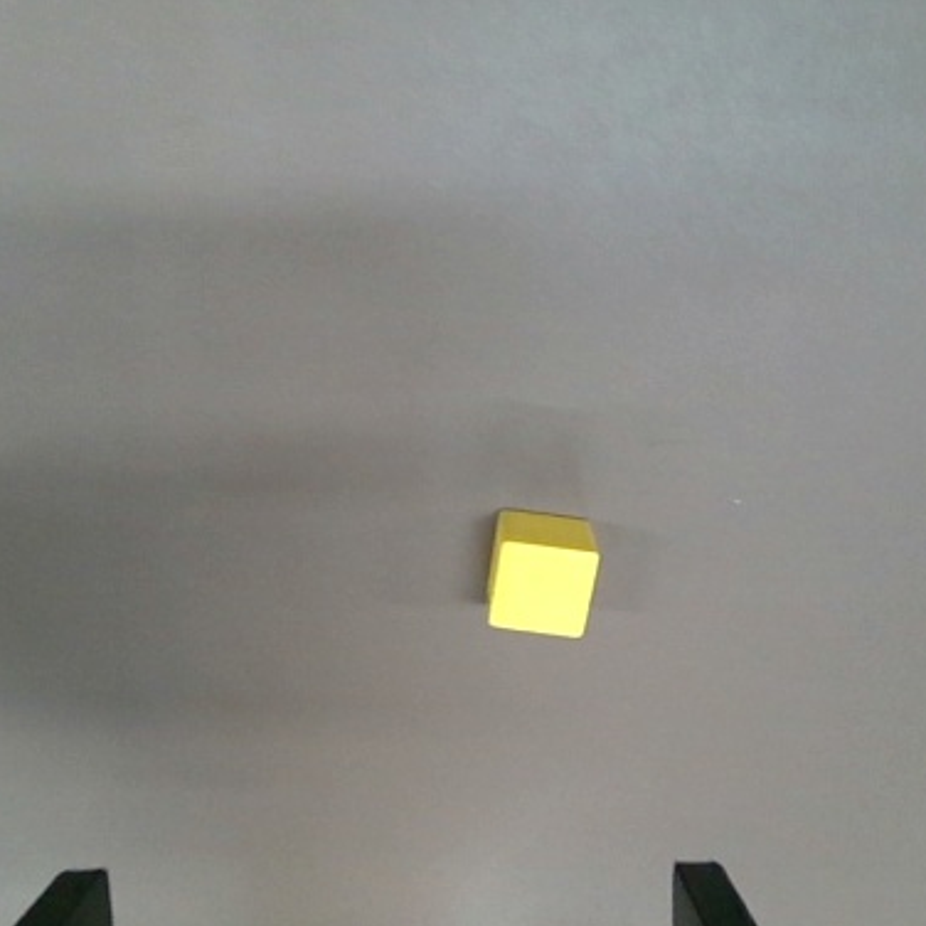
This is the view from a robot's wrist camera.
i wonder if the block at pixel x=543, y=572 is wider than 10cm
(yes/no)
Answer:
no
Camera distance of the block at pixel x=543, y=572? Round it.
Answer:
49cm
